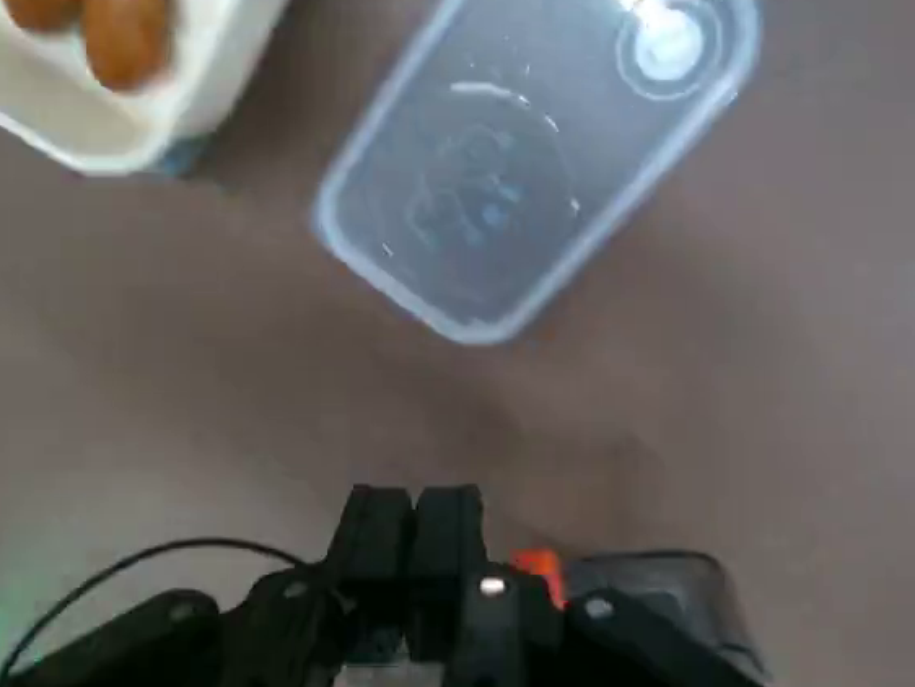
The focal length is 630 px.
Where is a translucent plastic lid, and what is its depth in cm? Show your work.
Location: (583, 49)
Endpoints: (424, 28), (649, 192)
Size in pixels = sqrt((649 - 424)^2 + (192 - 28)^2) = 278 px
Actual size ≈ 11.7 cm
Depth = focal length * actual size / size in pixels = 630 * 11.7 / 278 = 26.5 cm
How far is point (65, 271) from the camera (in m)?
0.32
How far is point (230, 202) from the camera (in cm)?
29.8
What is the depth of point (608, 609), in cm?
9.8
